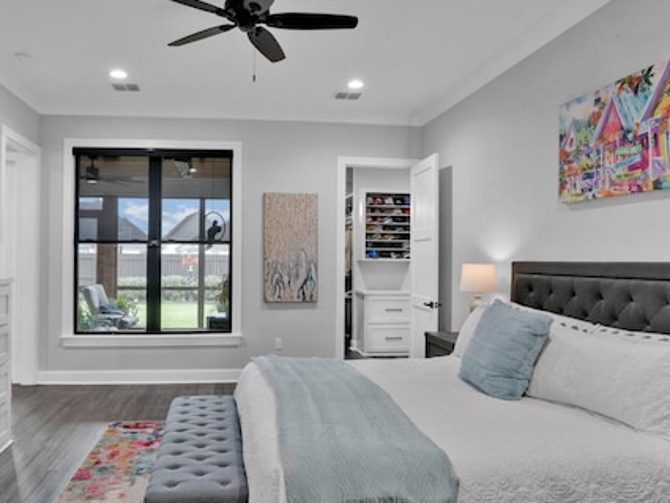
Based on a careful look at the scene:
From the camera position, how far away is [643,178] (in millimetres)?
2578

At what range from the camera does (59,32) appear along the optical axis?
3.03 meters

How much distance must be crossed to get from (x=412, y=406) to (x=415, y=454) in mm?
576

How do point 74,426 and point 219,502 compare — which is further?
point 74,426

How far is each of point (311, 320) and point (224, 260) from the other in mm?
1065

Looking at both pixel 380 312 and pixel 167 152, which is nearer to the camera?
pixel 167 152

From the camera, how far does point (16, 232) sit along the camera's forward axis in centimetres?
429

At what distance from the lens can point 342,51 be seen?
353 cm

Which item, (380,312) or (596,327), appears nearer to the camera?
(596,327)

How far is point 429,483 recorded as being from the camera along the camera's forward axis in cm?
156

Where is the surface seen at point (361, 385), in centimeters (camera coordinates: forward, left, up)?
(241, -12, -64)

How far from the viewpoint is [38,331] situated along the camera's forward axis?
174 inches

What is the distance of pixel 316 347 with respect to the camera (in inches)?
197

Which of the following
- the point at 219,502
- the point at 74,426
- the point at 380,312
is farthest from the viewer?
the point at 380,312

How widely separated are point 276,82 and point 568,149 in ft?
7.39

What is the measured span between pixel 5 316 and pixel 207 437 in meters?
1.78

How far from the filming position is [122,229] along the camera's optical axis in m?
4.75

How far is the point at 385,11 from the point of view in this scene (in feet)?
9.86

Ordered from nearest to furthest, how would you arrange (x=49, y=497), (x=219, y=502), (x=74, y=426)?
(x=219, y=502) < (x=49, y=497) < (x=74, y=426)

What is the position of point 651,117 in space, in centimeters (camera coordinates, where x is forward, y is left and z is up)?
(254, -147, 63)

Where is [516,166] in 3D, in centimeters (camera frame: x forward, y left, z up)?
(361, -123, 59)

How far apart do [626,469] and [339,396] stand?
3.42ft

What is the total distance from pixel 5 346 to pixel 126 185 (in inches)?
87.9
